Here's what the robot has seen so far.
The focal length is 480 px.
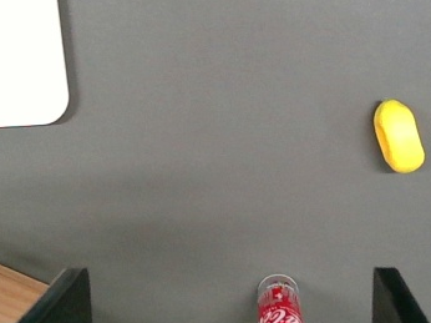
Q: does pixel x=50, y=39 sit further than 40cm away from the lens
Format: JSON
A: {"result": true}
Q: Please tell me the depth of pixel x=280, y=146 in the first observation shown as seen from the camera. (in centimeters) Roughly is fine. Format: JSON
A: {"result_cm": 58}
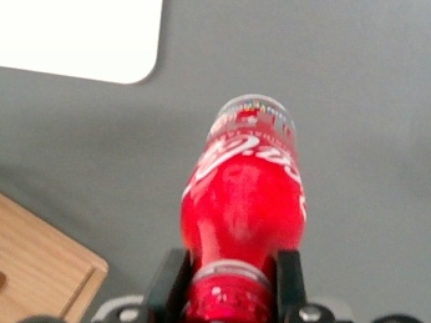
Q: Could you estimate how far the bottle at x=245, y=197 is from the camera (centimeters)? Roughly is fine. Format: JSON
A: {"result_cm": 17}
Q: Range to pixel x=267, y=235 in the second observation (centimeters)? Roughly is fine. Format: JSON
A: {"result_cm": 16}
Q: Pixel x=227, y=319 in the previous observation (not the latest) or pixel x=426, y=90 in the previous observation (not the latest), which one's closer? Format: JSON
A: {"result": "pixel x=426, y=90 in the previous observation (not the latest)"}
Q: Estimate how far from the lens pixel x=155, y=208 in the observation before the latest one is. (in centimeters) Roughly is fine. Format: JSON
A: {"result_cm": 61}
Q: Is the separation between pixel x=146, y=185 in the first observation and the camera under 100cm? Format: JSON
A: {"result": true}
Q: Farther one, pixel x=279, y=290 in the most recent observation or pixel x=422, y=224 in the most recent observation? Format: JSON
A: {"result": "pixel x=422, y=224 in the most recent observation"}
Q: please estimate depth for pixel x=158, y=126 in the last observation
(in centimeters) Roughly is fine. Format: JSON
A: {"result_cm": 55}
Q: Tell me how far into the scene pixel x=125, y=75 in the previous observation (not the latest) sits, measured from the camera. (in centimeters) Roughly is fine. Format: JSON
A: {"result_cm": 57}
